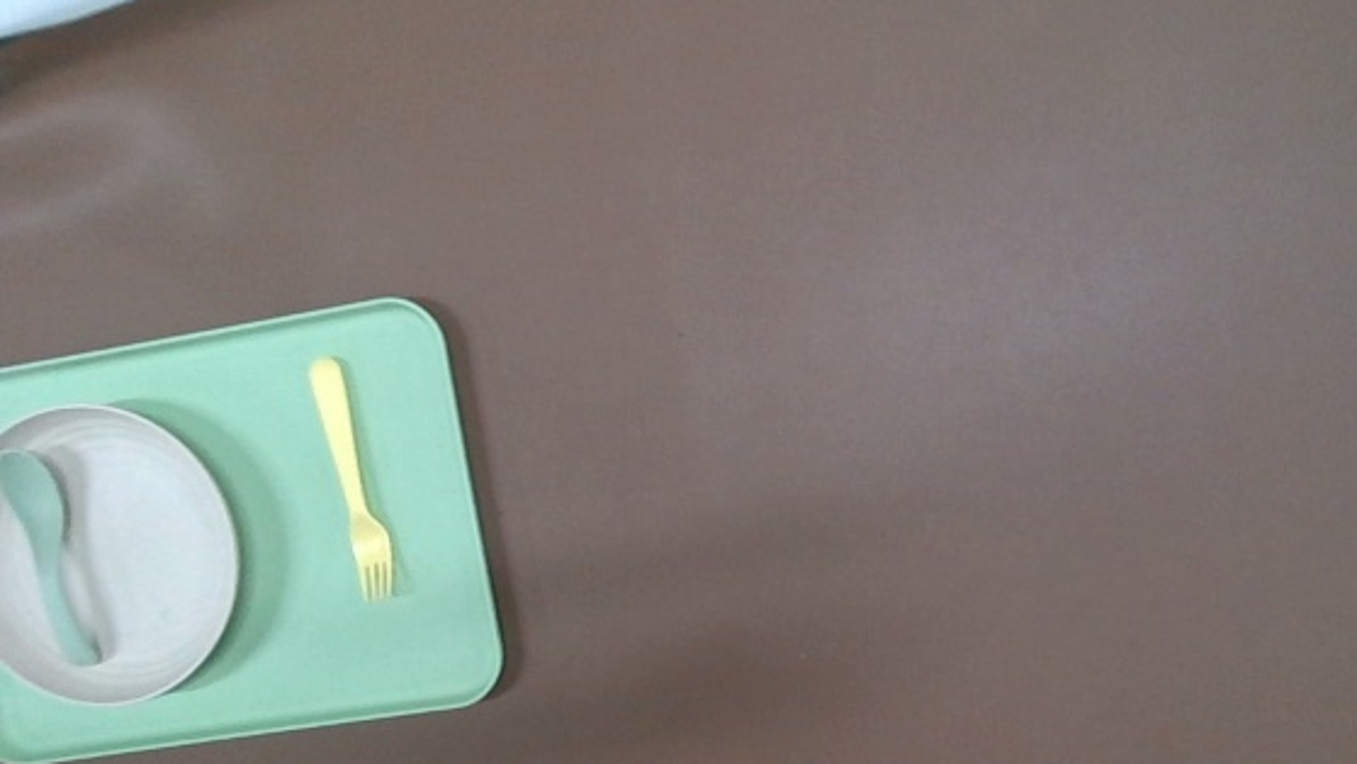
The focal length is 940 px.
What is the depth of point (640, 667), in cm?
60.3
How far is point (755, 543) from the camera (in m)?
0.59
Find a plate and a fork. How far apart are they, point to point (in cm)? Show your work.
Plate: pixel (147, 560), depth ≈ 62.0 cm
Fork: pixel (353, 475), depth ≈ 60.6 cm
Offset in the image plane ≈ 15.6 cm
Depth offset = 62.0 - 60.6 = 1.4 cm
Straight-line distance = √(offset in the image plane² + depth offset²) = √(15.6² + 1.4²) = 15.7 cm
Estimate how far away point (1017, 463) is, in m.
0.57
